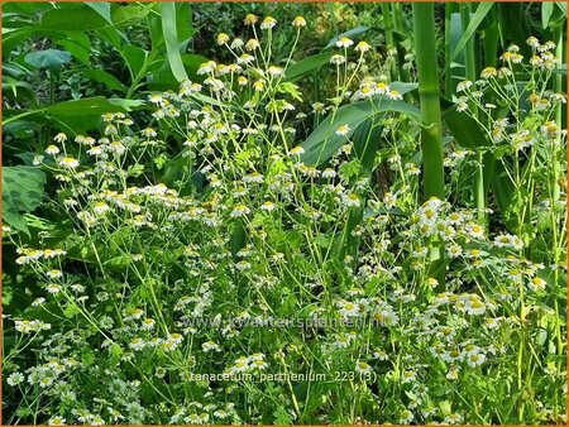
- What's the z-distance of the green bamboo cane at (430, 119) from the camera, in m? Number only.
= 1.84
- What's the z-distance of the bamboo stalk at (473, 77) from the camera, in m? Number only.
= 2.04
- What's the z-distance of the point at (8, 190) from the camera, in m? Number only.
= 1.91
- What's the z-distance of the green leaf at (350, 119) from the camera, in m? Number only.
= 1.82
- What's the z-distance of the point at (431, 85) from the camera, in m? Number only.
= 1.84
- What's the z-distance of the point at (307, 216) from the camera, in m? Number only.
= 1.71
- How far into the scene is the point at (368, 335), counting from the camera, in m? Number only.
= 1.68
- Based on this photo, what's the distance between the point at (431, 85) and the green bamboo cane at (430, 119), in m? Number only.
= 0.04
